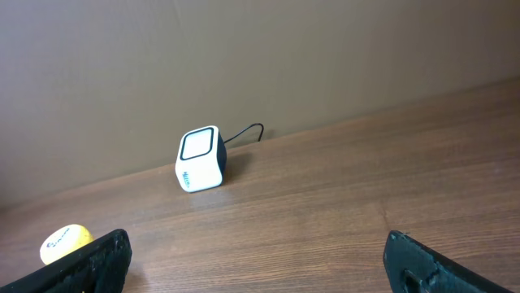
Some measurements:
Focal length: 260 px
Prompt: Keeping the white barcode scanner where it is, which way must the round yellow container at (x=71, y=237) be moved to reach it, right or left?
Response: right

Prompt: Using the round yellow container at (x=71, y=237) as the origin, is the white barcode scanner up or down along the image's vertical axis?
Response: up

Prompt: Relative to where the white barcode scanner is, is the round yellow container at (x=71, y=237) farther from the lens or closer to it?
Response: closer

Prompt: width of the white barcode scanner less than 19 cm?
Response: yes

